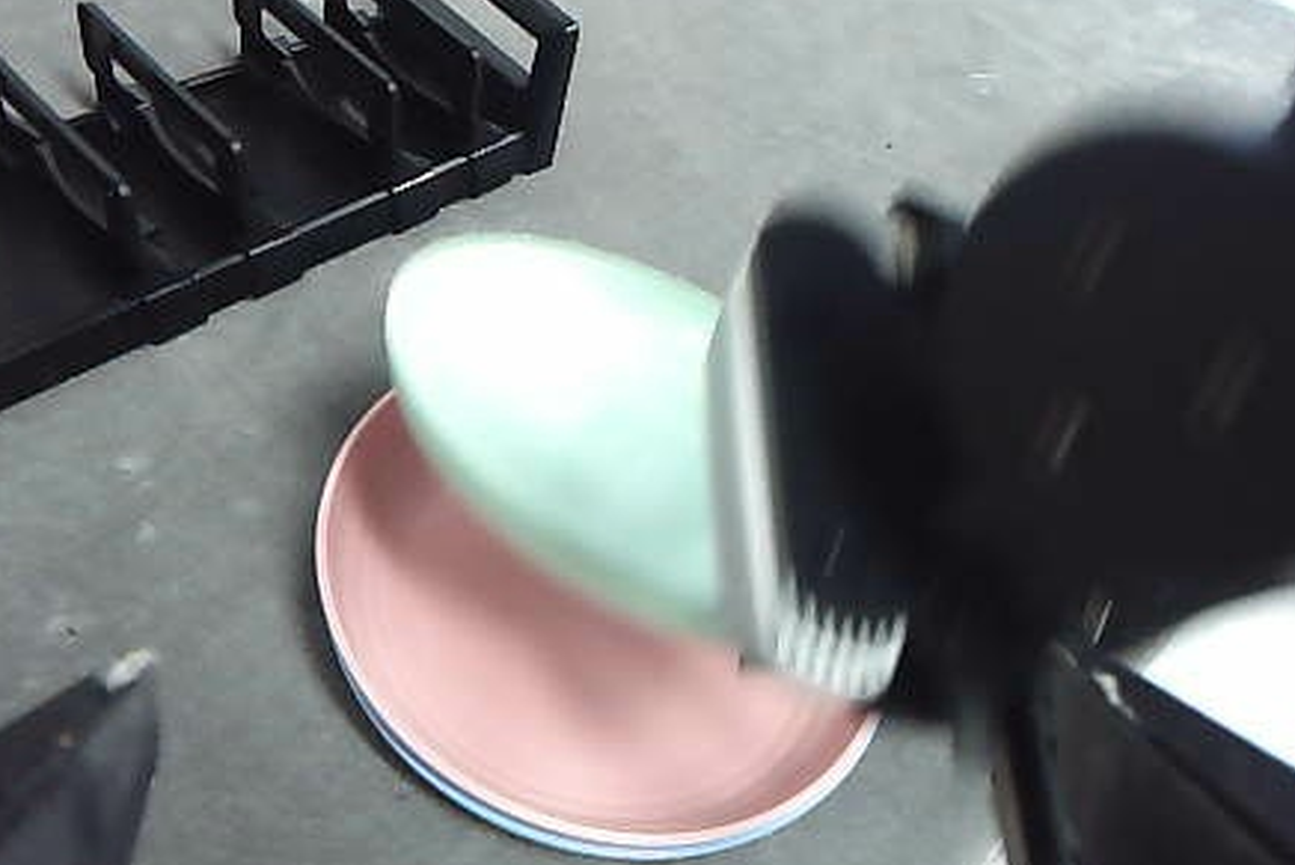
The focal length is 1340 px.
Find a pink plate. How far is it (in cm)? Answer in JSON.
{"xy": [604, 732], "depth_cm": 44.6}
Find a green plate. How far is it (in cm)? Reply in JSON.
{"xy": [545, 355], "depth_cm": 41.9}
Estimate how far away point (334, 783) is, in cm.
42.3
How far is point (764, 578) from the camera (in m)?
0.225
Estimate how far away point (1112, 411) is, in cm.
19.2
